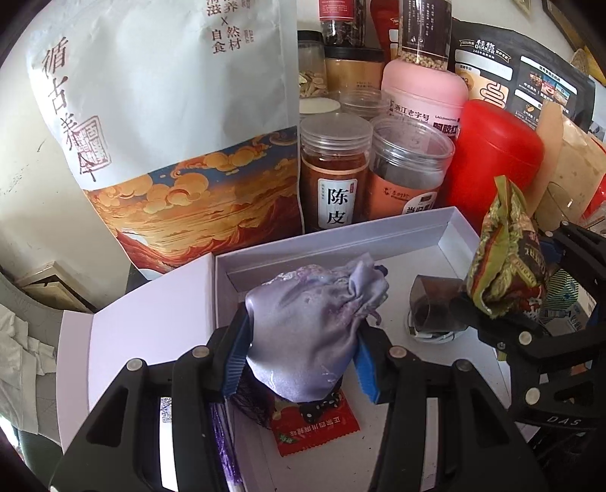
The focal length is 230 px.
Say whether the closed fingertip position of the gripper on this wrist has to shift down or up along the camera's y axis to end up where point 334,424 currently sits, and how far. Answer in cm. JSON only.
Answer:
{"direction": "down", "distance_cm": 9.5}

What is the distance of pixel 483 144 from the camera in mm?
149

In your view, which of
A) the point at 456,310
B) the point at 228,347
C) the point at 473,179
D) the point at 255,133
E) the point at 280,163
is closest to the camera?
the point at 228,347

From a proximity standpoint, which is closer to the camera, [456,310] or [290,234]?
[456,310]

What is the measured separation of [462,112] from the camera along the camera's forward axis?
6.55 inches

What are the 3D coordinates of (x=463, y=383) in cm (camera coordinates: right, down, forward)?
(5.4, 4.7, 5.2)

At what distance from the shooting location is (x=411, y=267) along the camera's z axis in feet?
0.695

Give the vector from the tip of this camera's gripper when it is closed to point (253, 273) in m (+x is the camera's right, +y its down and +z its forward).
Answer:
(-0.038, -0.010, 0.060)

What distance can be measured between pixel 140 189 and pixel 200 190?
42mm

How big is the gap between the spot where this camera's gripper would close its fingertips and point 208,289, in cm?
6.5

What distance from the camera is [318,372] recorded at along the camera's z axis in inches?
3.21

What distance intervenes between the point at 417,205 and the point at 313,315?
160 millimetres

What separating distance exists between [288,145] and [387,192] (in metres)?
0.101

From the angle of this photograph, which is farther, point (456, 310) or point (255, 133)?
point (255, 133)

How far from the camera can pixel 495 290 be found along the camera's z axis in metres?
0.080

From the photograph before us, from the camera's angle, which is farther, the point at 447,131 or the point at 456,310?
the point at 447,131

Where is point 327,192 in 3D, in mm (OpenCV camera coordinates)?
(23, -43, 190)

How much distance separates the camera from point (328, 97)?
8.54 inches

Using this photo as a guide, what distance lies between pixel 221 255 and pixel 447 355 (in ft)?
0.676

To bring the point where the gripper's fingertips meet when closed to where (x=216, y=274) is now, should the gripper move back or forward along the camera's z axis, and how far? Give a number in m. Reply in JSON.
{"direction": "forward", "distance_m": 0.029}

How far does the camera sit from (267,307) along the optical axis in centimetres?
9.6

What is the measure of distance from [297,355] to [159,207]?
0.414ft

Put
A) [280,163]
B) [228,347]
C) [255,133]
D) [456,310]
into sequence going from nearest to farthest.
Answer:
[228,347]
[456,310]
[255,133]
[280,163]

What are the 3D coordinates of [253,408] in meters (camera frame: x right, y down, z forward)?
(-0.032, 0.116, 0.132)

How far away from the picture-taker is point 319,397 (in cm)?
8.5

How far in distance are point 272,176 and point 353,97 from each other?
0.140 metres

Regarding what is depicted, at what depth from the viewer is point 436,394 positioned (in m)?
0.059
